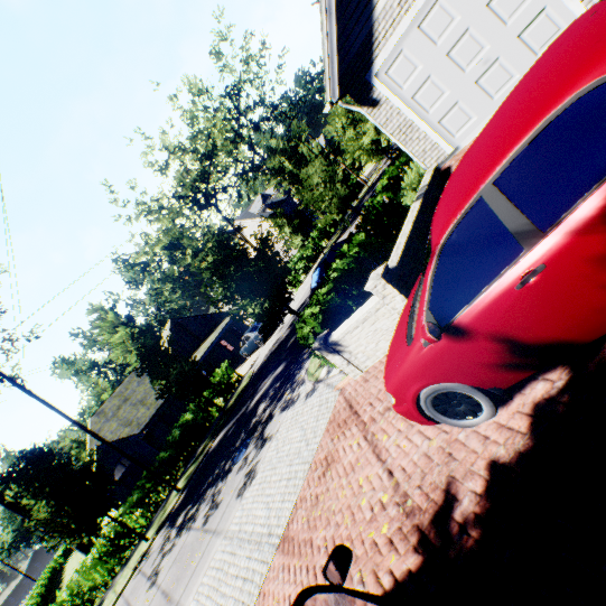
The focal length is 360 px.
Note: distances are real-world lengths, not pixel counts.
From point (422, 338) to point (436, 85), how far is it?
8.32m

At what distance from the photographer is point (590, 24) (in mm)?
2268

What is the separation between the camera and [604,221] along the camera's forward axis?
2.18 metres

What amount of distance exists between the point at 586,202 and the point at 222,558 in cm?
998

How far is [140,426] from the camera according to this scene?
29.7m

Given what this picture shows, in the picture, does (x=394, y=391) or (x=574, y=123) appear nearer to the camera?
(x=574, y=123)

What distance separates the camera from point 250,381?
2193cm

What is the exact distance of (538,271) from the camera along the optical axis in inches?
98.2

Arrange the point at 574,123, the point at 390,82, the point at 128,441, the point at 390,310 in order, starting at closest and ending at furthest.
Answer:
the point at 574,123, the point at 390,310, the point at 390,82, the point at 128,441

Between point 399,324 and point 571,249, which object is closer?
point 571,249

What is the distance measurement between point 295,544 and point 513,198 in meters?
6.45

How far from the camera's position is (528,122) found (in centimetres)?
230

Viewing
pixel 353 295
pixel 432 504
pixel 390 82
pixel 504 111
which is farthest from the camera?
pixel 353 295

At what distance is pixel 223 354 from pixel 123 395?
1003 cm

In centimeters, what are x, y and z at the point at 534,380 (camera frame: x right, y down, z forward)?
(211, 71, 333)

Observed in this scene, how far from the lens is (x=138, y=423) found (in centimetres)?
2995

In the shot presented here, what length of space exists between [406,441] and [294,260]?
43.1m

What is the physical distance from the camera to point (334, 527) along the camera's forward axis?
532 centimetres

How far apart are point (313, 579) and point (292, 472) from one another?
11.8ft

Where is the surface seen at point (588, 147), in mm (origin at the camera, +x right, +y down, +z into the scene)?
(1634, -889, 2126)

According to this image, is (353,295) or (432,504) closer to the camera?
(432,504)

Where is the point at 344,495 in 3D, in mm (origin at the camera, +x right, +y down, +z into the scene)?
(650, 3059, 5633)

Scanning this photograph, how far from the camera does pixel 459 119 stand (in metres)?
9.32
